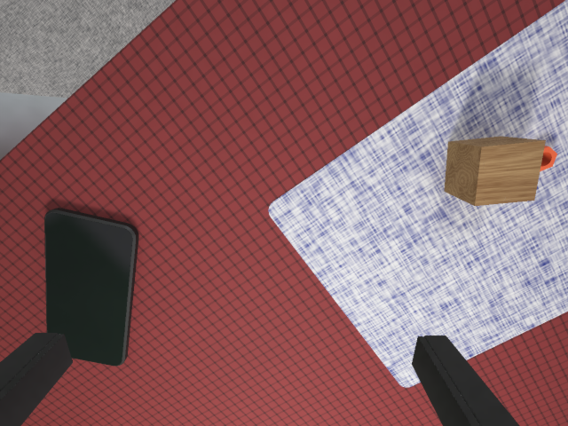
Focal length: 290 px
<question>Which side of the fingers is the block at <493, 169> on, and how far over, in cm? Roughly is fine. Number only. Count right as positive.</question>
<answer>15</answer>
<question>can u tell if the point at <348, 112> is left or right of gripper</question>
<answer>right</answer>
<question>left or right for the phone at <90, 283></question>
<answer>left</answer>
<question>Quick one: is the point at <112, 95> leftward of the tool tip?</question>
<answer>yes</answer>
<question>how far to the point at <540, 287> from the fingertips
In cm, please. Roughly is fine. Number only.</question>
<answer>30</answer>
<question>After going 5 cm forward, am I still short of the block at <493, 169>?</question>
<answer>yes</answer>
